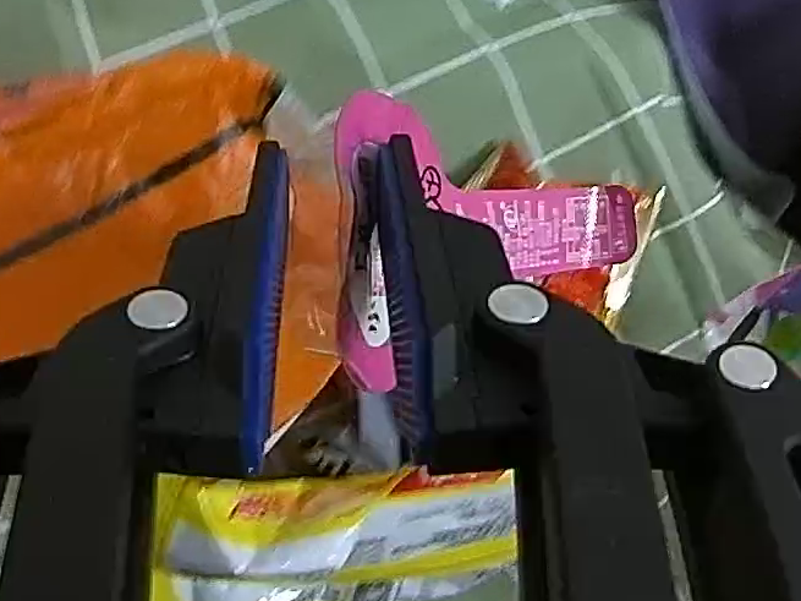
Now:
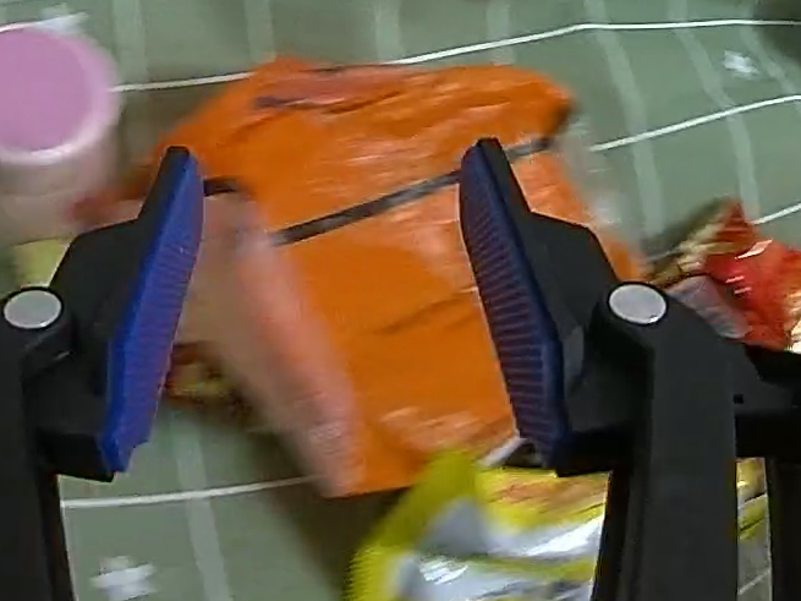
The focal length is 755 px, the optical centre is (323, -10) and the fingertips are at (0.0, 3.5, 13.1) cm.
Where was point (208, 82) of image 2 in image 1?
out of view
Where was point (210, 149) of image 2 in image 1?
out of view
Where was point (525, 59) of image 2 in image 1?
[237, 36]
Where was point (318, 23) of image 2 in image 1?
[20, 41]
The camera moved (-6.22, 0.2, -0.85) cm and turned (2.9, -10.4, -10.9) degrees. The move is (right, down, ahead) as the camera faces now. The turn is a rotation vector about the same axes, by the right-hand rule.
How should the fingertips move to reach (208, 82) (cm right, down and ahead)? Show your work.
Same point in image 1: out of view, so can't triangulate
Depth by eye ≈ 27.3 cm
Right of the camera = (x - centre x) · depth / focal length = (208 - 323) · 27.3 / 755 = -4.2 cm
Down from the camera = (y - centre y) · depth / focal length = (82 - (-10)) · 27.3 / 755 = 3.3 cm
From the fingertips = (right, down, depth) - fingertips = (-4.2, 3.3, 27.3) - (0.0, 3.5, 13.1) = (-4.2, -0.2, 14.2) cm
Between the fingers? no
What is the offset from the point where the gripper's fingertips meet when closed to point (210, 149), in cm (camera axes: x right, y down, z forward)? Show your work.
Same point in image 1: out of view, so can't triangulate
Depth by eye ≈ 19.4 cm
Right of the camera = (x - centre x) · depth / focal length = (210 - 323) · 19.4 / 755 = -2.9 cm
Down from the camera = (y - centre y) · depth / focal length = (149 - (-10)) · 19.4 / 755 = 4.1 cm
From the fingertips = (right, down, depth) - fingertips = (-2.9, 4.1, 19.4) - (0.0, 3.5, 13.1) = (-2.9, 0.6, 6.3) cm
Between the fingers? no
